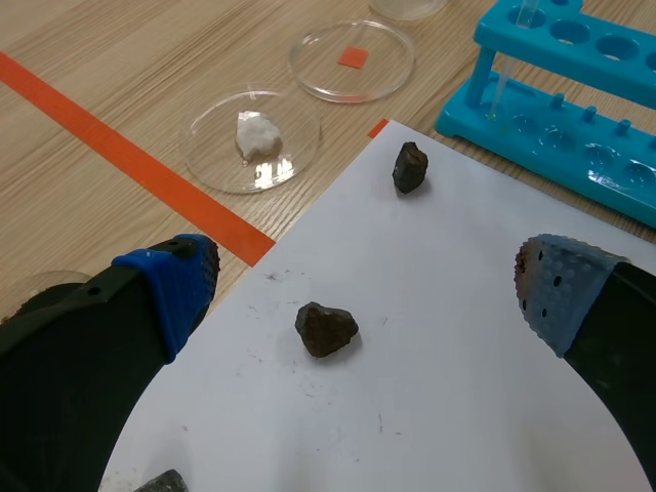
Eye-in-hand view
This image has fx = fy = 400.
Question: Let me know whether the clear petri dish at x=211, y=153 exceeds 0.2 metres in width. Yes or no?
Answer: no

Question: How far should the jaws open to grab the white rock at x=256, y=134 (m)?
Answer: 0.026

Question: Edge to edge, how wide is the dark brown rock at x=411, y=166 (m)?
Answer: 0.017

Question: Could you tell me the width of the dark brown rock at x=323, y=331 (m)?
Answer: 0.024

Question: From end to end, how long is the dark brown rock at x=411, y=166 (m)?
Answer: 0.027

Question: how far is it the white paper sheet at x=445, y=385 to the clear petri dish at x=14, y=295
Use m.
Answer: 0.230

